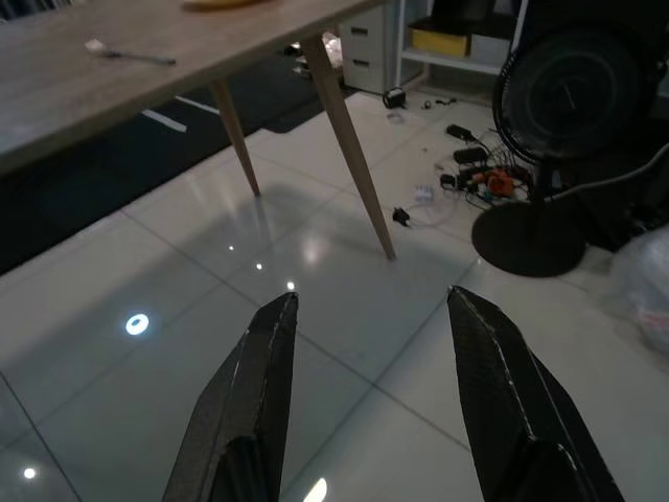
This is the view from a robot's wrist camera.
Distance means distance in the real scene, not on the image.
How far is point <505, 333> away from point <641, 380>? about 41.5 inches
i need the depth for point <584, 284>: about 44.0 inches
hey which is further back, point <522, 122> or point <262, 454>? point <522, 122>
